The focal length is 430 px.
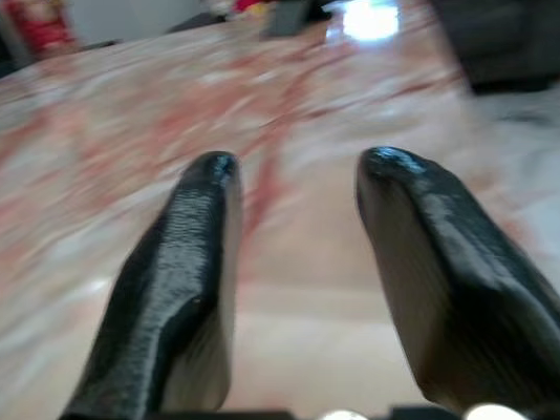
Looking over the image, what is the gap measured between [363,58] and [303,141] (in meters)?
0.21

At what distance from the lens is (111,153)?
0.40 metres

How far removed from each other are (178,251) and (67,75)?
2.806 feet

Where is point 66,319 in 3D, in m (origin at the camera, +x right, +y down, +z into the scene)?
(-0.115, 0.059, 0.224)

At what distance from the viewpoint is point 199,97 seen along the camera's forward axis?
19.41 inches

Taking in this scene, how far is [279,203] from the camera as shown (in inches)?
10.94

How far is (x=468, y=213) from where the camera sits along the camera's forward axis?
6.8 centimetres

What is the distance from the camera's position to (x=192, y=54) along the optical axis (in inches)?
27.50

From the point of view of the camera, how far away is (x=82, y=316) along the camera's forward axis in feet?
0.74

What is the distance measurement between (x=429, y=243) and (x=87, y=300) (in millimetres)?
217

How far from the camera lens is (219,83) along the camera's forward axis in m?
0.52

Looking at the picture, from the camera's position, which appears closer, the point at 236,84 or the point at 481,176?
the point at 481,176

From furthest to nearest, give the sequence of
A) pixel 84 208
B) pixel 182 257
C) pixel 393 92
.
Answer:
pixel 393 92, pixel 84 208, pixel 182 257

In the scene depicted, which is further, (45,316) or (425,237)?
(45,316)

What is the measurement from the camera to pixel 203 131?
0.40 metres

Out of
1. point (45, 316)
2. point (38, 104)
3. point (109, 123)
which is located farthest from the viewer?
point (38, 104)

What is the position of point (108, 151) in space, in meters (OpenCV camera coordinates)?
(-0.169, -0.057, 0.409)

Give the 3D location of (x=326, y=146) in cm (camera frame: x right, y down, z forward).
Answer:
(3.5, -4.9, 33.0)

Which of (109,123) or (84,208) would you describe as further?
(109,123)

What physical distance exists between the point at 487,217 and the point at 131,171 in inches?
13.13

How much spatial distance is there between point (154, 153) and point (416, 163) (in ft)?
1.09

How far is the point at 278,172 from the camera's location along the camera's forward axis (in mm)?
312
